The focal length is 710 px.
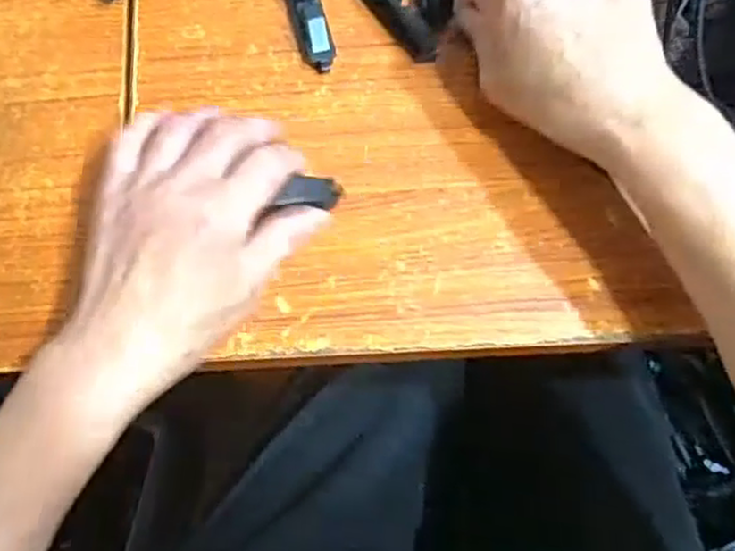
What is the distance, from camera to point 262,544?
41.8 cm

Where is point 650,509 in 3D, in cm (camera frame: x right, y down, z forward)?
(15.9, 13.1, 46.2)

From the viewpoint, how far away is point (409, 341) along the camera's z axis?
1.208ft

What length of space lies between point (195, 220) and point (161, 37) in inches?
6.41

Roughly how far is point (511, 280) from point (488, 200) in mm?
44

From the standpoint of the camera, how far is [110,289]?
314 millimetres

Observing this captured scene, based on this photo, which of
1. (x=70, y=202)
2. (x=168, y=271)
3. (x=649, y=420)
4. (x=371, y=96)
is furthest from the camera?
(x=649, y=420)

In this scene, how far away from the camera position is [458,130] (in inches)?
15.88

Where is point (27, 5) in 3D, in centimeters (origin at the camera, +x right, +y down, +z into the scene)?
(-21.3, -16.9, 40.5)

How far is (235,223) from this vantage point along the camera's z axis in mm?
320

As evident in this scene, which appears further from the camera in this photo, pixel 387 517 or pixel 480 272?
pixel 387 517

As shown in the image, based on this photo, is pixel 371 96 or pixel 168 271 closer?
pixel 168 271

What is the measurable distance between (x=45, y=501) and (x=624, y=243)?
0.307m

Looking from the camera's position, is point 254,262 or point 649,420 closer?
point 254,262

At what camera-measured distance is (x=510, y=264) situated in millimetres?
386

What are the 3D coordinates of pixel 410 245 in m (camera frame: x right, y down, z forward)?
(0.021, -0.017, 0.382)

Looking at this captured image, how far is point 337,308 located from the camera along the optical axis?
370 millimetres

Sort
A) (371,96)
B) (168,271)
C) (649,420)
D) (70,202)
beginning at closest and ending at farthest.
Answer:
(168,271)
(70,202)
(371,96)
(649,420)

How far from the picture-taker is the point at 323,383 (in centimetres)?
46.0

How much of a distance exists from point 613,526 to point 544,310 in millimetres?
151

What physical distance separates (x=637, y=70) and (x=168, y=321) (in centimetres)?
24.3

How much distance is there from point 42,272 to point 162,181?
9.6 cm

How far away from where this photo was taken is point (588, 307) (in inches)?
15.08
